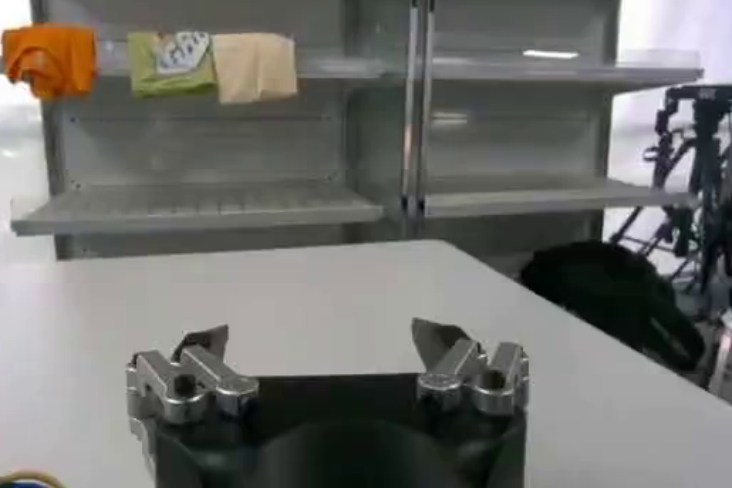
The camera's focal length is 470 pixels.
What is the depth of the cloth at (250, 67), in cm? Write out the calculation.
True size ≈ 18.4 cm
Endpoints: (216, 70), (294, 64)
Size in the image = √((294 − 216)² + (70 − 64)²) = 78 px
Depth = focal length × true size / size in the image = 470 × 18.4 / 78 = 110.9 cm
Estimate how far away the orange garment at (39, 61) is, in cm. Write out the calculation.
True size ≈ 18.9 cm
Endpoints: (4, 61), (95, 61)
Size in the image = 95 − 4 = 91 px
Depth = focal length × true size / size in the image = 470 × 18.9 / 91 = 97.6 cm
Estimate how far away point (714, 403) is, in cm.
31.4
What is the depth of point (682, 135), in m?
1.691
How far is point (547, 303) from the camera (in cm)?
47.9
